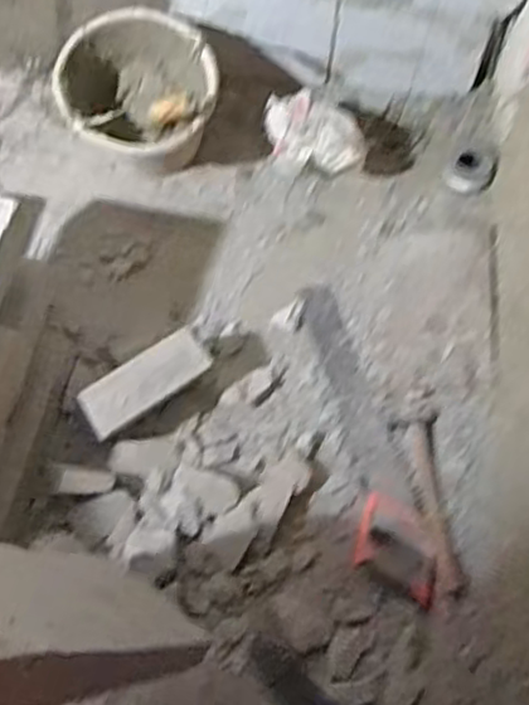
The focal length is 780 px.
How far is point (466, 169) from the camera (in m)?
1.418
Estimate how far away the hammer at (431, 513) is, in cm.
121.6
